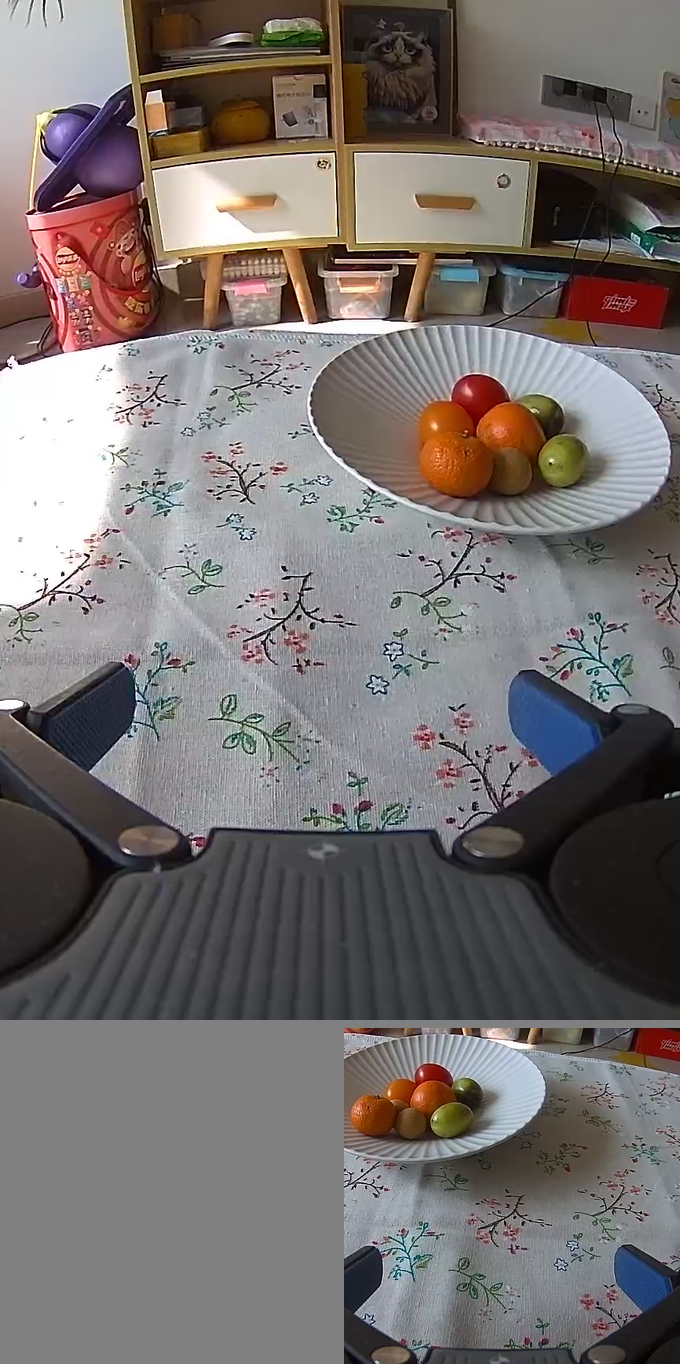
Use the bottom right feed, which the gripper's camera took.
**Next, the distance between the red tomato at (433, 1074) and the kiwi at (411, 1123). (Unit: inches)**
approx 2.7in

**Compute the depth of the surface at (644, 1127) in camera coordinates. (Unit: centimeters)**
Somewhere near 34.7cm.

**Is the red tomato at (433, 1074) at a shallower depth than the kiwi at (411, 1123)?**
no

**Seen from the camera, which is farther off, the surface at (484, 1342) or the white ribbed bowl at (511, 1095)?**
The white ribbed bowl at (511, 1095), I'd say.

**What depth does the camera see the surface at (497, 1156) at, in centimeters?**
Approximately 29.8cm.

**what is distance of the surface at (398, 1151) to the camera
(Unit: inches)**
Looks like 9.8in.

